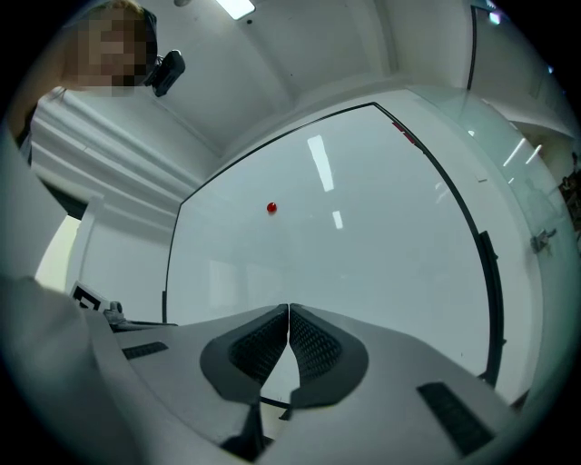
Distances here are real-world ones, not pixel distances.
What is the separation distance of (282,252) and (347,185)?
231 millimetres

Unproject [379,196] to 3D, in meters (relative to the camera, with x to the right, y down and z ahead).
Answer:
(0.204, -0.090, 0.273)

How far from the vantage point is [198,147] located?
153.2 centimetres

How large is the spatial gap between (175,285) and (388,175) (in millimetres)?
935

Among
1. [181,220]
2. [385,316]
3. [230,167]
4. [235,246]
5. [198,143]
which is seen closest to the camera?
[385,316]

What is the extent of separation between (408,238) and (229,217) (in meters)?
0.529

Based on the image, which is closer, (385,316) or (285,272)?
(385,316)

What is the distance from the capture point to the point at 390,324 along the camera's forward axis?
0.197m

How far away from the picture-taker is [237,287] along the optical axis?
370 millimetres

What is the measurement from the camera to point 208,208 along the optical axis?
0.578m

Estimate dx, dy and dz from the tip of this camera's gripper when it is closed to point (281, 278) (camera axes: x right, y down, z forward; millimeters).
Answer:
(-12, 47, 213)

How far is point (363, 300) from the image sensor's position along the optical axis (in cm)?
23.3

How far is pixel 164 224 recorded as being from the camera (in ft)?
3.626

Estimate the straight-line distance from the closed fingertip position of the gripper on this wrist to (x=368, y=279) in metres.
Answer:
0.211

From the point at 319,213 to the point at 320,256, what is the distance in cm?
10.4

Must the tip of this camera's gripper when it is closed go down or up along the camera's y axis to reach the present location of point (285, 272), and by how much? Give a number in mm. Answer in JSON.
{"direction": "down", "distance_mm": 32}

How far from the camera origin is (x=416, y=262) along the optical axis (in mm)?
207

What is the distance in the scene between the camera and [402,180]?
0.257 meters

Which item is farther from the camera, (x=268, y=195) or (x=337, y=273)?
(x=268, y=195)

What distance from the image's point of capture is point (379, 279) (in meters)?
0.232

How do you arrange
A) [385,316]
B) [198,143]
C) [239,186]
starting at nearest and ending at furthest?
[385,316], [239,186], [198,143]

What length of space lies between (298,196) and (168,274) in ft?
2.690

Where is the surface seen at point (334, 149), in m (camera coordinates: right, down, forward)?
(0.136, -0.265, 0.367)

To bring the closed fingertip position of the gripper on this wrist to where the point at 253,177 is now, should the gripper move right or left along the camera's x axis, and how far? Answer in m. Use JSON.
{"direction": "left", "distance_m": 0.130}

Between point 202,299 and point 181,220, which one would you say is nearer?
point 202,299

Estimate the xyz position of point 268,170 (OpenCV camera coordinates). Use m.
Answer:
(-0.078, -0.239, 0.466)

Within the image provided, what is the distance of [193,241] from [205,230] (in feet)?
0.324
